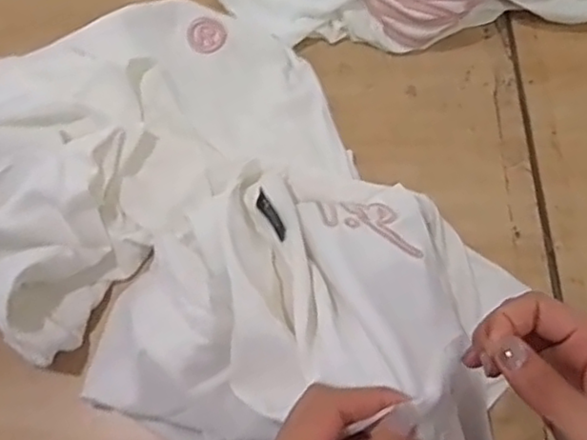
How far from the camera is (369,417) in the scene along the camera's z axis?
36.4cm

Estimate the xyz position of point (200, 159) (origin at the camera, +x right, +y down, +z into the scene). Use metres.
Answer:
(-0.086, -0.057, 0.623)

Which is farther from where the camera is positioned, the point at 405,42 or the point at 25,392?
the point at 405,42

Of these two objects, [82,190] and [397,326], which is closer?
[397,326]

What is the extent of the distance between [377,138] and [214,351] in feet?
0.877

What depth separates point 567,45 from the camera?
694 mm

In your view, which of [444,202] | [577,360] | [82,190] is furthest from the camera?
[444,202]

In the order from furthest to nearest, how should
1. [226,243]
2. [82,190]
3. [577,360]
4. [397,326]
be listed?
[82,190] → [226,243] → [397,326] → [577,360]

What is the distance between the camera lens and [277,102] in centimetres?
65.2

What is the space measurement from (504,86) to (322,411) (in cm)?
44.5

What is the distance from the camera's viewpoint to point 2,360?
0.591 meters

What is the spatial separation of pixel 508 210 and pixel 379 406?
12.66 inches

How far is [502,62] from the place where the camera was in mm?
687

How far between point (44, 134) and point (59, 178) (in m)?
0.065

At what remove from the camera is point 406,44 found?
2.232ft

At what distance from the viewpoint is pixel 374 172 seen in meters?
0.636

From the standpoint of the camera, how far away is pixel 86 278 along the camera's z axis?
602mm

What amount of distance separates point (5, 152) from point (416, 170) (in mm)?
380

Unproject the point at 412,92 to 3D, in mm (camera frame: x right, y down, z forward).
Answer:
(126, -135, 679)

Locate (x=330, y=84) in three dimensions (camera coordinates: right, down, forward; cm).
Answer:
(3.9, -14.2, 67.6)

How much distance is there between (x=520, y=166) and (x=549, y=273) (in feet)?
0.373

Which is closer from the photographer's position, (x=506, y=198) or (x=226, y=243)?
(x=226, y=243)

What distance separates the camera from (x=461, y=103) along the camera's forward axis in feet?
2.189
